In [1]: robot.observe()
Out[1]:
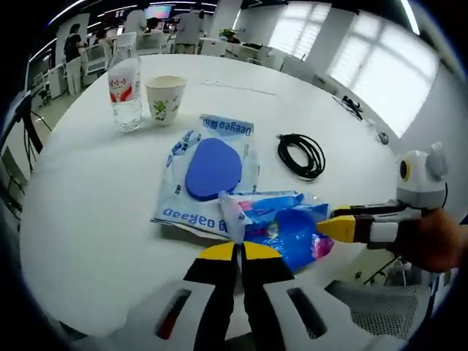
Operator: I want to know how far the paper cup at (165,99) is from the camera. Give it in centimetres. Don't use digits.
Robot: Twenty-one centimetres
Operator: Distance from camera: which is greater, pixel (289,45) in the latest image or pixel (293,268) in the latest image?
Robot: Pixel (289,45) in the latest image
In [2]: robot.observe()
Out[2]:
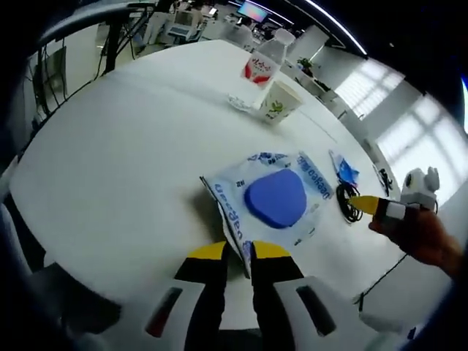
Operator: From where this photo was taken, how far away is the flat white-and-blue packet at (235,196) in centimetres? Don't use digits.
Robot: Seventeen centimetres
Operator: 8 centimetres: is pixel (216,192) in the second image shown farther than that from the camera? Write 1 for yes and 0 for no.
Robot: 1
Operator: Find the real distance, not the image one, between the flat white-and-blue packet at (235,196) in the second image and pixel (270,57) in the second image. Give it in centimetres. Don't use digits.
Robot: Twenty-two centimetres
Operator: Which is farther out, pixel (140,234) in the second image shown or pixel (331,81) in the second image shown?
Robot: Pixel (331,81) in the second image shown
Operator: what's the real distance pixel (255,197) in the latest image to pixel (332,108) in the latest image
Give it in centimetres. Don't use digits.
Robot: Three hundred eighty-two centimetres
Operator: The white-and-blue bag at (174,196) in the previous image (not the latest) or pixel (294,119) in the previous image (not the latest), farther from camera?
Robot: Pixel (294,119) in the previous image (not the latest)
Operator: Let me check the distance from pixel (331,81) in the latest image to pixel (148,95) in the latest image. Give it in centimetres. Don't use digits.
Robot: Five hundred sixty-three centimetres
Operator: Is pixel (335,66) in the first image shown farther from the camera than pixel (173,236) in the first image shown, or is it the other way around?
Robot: Pixel (335,66) in the first image shown
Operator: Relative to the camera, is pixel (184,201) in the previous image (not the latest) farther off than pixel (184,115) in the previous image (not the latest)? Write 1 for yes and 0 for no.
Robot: 0
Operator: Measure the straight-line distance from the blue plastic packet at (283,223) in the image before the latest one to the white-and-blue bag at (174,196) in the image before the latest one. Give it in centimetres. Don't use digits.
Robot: Thirteen centimetres
